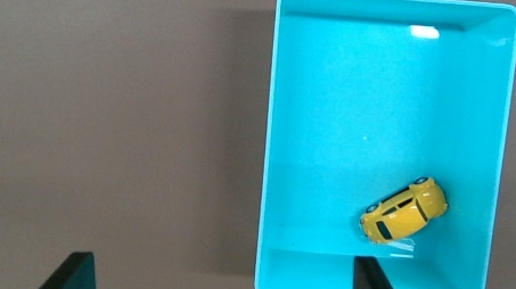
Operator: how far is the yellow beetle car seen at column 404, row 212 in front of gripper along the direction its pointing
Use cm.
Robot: About 33.8 cm.
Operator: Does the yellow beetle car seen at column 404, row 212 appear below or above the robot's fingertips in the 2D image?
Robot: Above.
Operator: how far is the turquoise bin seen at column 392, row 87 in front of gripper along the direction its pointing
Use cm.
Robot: About 38.1 cm.
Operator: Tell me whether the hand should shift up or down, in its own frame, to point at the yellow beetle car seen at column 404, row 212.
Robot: Down.
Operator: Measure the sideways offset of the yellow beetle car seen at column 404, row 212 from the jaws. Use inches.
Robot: 7.4 in right.
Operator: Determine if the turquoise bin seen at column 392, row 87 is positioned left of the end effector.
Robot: No.
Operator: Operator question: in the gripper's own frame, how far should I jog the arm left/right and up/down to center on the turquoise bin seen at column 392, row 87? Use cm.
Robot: 18.0 cm right / 3.8 cm up.
